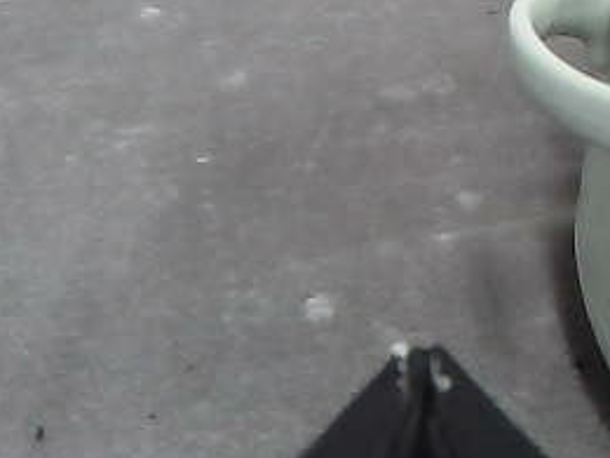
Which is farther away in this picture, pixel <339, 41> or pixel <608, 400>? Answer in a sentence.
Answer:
Pixel <339, 41> is further away.
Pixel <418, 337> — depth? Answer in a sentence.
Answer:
The depth is 318 millimetres.
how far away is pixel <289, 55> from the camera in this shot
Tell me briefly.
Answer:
Close to 470 millimetres.
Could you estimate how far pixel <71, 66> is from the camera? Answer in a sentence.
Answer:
I'd estimate 470 millimetres.
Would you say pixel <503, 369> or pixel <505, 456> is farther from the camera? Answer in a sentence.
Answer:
The farther one is pixel <503, 369>.
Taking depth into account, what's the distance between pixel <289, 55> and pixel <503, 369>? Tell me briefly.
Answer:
213 millimetres or so.
